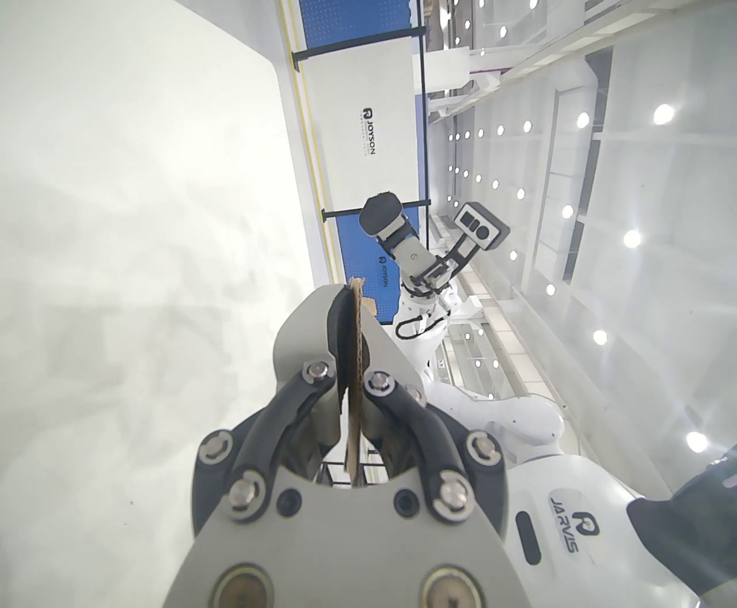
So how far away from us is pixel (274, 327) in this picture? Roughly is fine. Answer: Approximately 0.5 m.
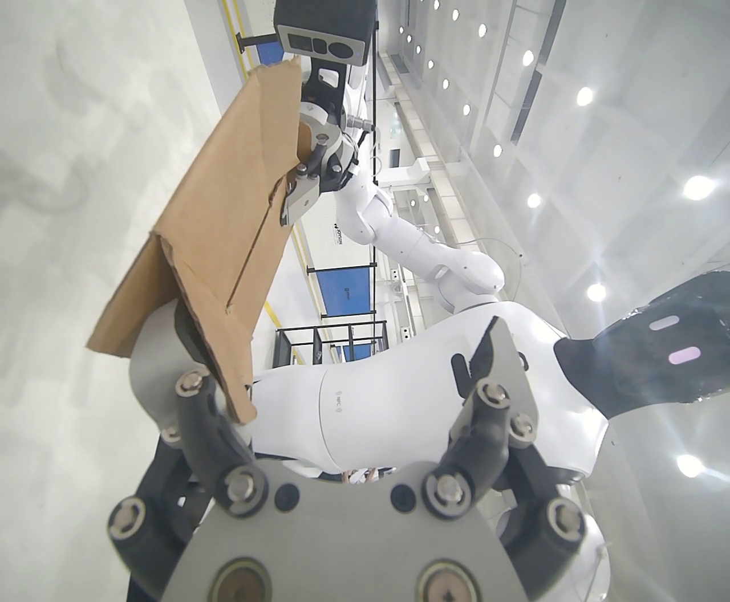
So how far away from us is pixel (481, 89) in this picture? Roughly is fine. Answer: Approximately 4.4 m.
